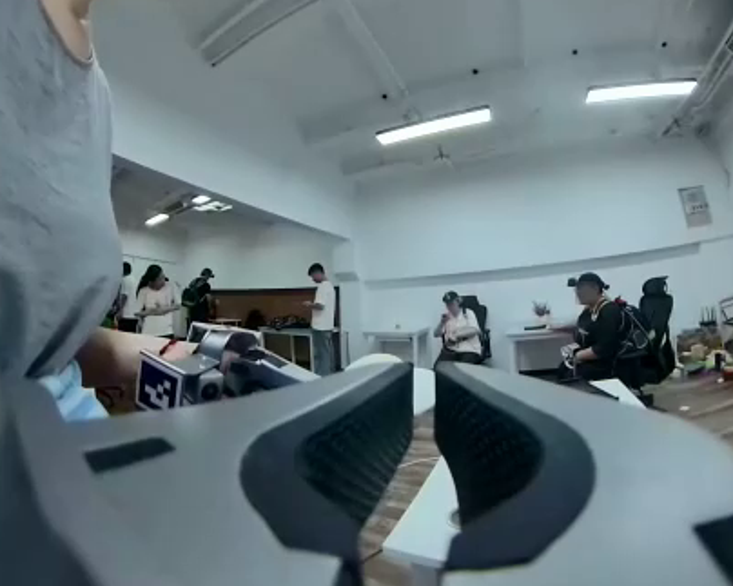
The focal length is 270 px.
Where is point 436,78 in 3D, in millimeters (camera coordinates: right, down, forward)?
(649, -2128, 2147)

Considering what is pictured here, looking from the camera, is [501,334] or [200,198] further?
[200,198]

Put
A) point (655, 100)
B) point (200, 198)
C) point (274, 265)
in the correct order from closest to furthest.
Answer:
point (655, 100) → point (200, 198) → point (274, 265)

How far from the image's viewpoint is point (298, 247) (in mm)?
4963

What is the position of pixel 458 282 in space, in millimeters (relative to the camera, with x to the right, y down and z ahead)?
(1211, -118, 3545)

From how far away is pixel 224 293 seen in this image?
6026 millimetres

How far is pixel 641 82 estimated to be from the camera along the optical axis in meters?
1.12

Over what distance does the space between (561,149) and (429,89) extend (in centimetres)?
198.1

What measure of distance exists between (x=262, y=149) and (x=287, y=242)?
256.4 centimetres

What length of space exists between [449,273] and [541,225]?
4.438 feet

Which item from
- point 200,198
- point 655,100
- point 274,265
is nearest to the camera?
point 655,100

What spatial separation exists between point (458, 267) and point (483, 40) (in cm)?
264.1

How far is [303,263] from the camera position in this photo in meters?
4.91

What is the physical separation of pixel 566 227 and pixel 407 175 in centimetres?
234.1

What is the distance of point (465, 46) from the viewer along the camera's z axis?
5.532 ft

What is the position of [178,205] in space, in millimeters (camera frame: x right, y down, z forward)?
(-3421, -1376, 4411)

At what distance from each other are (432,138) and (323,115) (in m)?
1.42

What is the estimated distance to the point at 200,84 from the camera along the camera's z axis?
1.88 metres

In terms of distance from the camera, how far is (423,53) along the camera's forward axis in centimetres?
183.8

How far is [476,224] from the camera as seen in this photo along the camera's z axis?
10.833 ft

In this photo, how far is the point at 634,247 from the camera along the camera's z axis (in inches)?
92.72

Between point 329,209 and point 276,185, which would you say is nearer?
point 276,185

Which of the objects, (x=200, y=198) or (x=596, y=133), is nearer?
(x=596, y=133)
